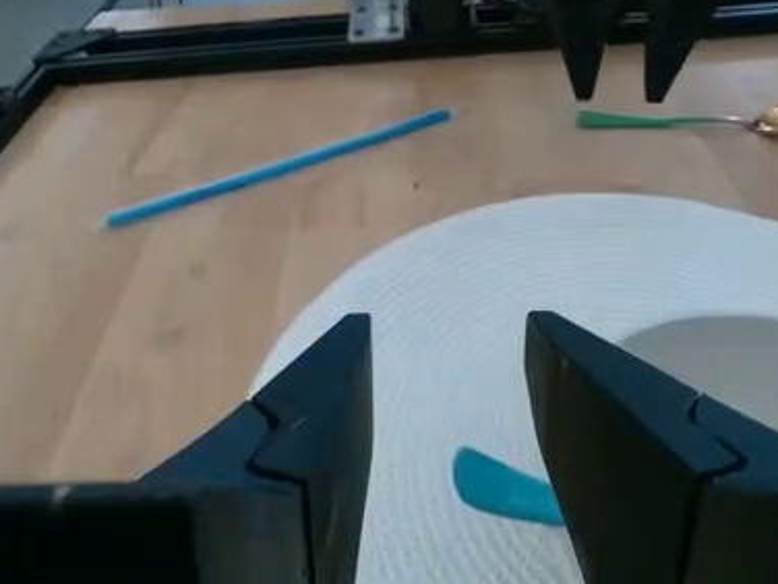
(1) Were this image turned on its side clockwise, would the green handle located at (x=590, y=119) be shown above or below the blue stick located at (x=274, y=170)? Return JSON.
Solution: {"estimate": "below"}
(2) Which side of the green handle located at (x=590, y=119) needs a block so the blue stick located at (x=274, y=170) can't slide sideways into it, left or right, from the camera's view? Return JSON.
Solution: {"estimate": "left"}
